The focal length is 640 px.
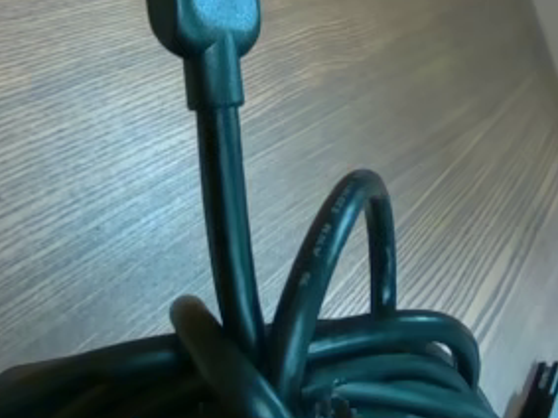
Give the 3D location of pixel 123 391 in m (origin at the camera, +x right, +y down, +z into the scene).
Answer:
(-0.027, 0.032, 0.112)

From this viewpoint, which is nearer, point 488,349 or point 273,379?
point 273,379

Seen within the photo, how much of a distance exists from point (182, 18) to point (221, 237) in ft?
0.10

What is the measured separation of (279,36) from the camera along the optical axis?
412 mm

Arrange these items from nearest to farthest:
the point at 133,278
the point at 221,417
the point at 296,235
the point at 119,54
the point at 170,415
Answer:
the point at 221,417 → the point at 170,415 → the point at 133,278 → the point at 119,54 → the point at 296,235

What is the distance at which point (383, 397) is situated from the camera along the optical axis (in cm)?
11.8

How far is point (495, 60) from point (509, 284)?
0.25 m

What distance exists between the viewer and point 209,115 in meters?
0.09

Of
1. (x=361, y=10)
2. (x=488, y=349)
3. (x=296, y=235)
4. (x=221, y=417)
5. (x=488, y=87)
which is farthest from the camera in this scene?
(x=488, y=87)

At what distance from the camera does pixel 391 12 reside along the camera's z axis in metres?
0.54

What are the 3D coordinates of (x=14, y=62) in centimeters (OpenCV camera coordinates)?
(-11.2, -6.2, 27.0)

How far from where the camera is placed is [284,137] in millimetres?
394

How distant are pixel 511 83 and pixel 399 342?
2.179 feet

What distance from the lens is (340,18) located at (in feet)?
1.55

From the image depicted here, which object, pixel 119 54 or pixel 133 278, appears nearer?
pixel 133 278

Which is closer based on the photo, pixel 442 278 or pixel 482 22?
pixel 442 278

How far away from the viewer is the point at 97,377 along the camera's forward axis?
11.3 centimetres

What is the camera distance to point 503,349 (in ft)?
1.86

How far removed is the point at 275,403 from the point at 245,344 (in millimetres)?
10

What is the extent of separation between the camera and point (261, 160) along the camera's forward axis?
37.4cm

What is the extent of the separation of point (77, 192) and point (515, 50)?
0.63 meters

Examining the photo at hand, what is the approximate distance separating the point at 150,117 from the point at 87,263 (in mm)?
83

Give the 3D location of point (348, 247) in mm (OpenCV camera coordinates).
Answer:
(45, 25, 419)
